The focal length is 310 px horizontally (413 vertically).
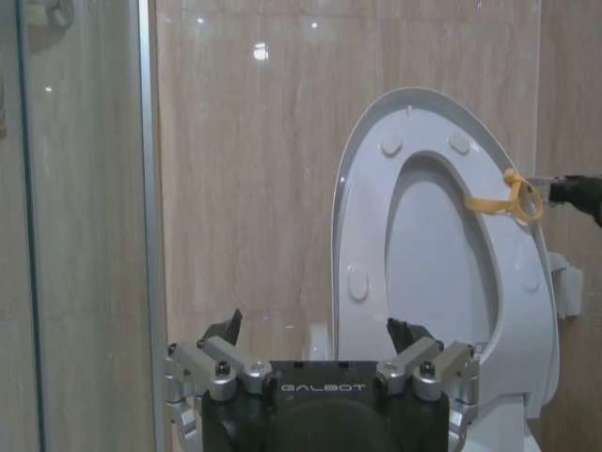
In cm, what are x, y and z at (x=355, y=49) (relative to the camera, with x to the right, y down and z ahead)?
(13.8, -36.7, 82.0)

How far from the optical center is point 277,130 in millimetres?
812

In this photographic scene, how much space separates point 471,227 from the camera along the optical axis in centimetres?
56.1

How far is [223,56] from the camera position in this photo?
80.2cm

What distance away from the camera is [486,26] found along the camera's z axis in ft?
2.767

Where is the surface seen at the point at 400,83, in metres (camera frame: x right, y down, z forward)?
(0.263, -0.302, 0.829)

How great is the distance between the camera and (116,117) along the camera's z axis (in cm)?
76.9

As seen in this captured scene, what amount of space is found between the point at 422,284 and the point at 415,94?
0.870 feet

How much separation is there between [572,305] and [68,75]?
133.0 centimetres

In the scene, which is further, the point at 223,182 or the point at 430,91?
the point at 223,182

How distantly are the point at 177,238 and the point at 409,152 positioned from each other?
60.0 cm

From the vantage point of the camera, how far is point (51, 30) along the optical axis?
74.8 centimetres

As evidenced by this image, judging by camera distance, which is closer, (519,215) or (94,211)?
(519,215)

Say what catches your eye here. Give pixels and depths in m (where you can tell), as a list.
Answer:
- shower glass (75, 227)
- upright lid (442, 263): 0.561 m

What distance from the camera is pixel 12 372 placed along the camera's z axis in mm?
760

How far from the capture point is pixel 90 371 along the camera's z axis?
2.447 feet

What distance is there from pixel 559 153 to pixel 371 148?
24.19 inches

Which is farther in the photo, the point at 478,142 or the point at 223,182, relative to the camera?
the point at 223,182
